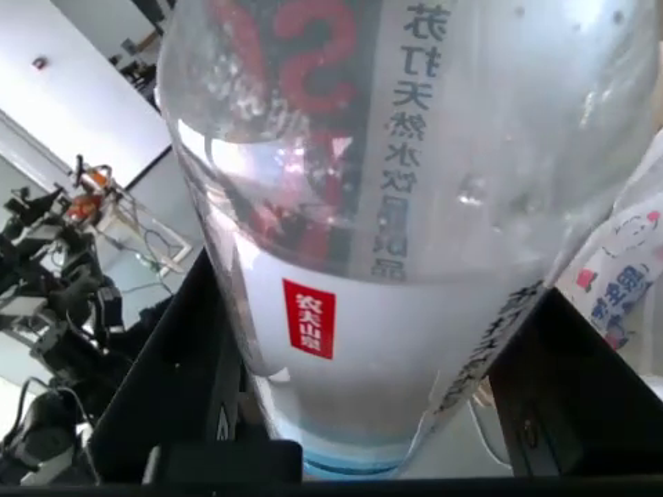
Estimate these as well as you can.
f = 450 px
**Question:** how far away is the point at column 604, row 251 from the point at column 659, row 361
[centimeters] No need to be exact. Answer in JSON.
**Answer:** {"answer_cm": 13}

**Question:** Depth reading at the point at column 602, row 245 in centimeters? No need to be exact. Answer in JSON.
**Answer:** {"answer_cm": 56}

**Question:** I'm checking: the point at column 648, row 199 further than 36cm from the camera? Answer in JSON.
**Answer:** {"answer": true}

**Question:** Distance of the point at column 651, row 258 from the lens in centimeters? No need to be exact. Answer in JSON.
**Answer:** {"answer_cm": 55}

**Question:** i need the depth for the point at column 572, row 279
[centimeters] No need to be exact. Answer in JSON.
**Answer:** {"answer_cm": 56}

**Question:** Tell me the distance between the camera and the point at column 604, row 251. [centimeters] No need to be exact. Answer in JSON.
**Answer:** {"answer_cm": 56}

**Question:** camera to the point at column 659, row 361 distance pls
[centimeters] No need to be exact. Answer in JSON.
**Answer:** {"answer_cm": 51}

